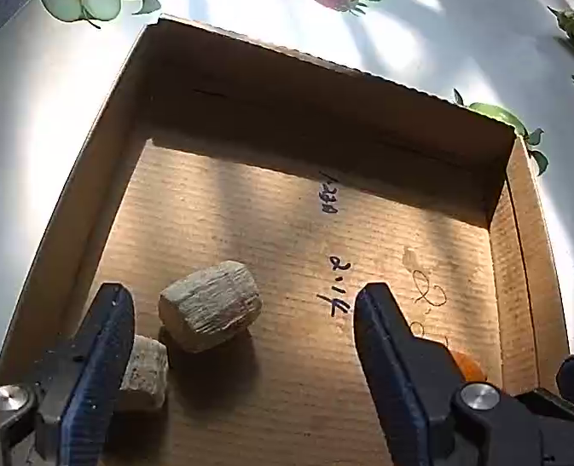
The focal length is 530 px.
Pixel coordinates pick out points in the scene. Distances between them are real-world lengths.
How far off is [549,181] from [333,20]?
0.594 feet

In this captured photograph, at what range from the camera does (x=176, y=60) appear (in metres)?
0.243

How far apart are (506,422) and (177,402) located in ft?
0.438

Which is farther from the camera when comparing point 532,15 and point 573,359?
point 532,15

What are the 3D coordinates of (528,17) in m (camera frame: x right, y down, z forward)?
(0.237, -0.198, 0.436)

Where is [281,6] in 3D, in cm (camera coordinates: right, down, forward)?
(-0.2, -14.9, 32.3)

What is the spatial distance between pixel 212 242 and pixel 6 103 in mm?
113

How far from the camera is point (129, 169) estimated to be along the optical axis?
0.224m

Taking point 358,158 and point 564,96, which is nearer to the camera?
point 358,158

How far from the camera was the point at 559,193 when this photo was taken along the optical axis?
311mm

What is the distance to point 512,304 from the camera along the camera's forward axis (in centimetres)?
24.0

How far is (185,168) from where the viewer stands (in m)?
0.234

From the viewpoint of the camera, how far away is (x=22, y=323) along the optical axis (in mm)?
151

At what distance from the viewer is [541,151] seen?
32.7 centimetres

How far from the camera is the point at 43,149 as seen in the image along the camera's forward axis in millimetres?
214

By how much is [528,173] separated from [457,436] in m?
0.208

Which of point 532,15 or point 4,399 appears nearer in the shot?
point 4,399
